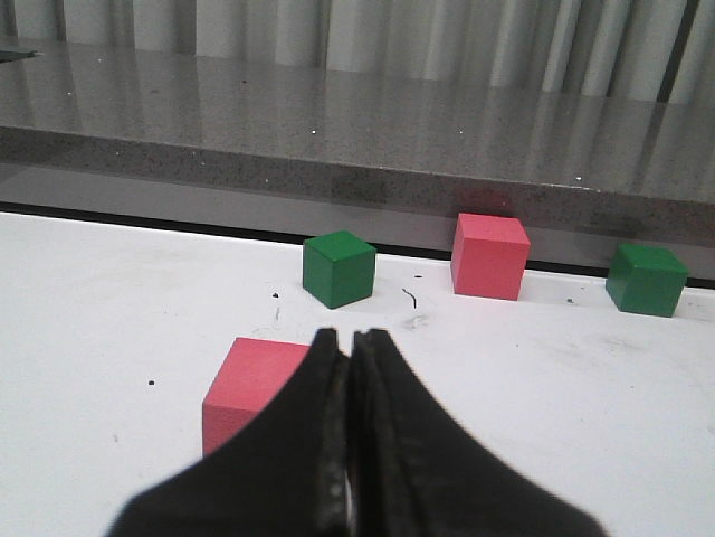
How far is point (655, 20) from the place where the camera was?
1.039m

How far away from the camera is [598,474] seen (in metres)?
0.339

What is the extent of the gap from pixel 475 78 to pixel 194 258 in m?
0.808

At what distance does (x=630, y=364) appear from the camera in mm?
445

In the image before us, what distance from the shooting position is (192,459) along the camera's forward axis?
0.326 m

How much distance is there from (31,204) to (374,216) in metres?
0.386

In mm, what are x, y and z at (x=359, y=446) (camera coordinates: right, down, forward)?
(0, 36, 99)

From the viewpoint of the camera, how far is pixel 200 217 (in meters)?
0.606

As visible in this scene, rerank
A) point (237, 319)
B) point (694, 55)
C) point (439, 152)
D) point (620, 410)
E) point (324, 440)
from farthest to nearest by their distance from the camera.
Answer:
point (694, 55) → point (439, 152) → point (237, 319) → point (620, 410) → point (324, 440)

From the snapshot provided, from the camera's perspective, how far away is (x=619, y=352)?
458 mm

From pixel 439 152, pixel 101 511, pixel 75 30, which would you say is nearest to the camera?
pixel 101 511

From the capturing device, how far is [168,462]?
32.2 centimetres

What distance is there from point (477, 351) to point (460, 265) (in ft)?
0.314

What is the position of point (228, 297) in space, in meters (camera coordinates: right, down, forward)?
(-0.116, 0.048, 0.491)

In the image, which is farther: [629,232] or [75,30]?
[75,30]

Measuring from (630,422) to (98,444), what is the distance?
0.348 m

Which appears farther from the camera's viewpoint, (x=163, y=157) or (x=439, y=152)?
(x=439, y=152)

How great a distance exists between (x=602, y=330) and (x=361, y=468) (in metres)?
0.451

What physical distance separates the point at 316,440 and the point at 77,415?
1.103ft

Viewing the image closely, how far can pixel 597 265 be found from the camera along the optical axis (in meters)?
0.581

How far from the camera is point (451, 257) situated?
58.8 centimetres

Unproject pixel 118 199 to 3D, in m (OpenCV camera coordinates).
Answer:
(-0.263, -0.048, 0.606)

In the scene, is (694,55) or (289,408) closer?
(289,408)
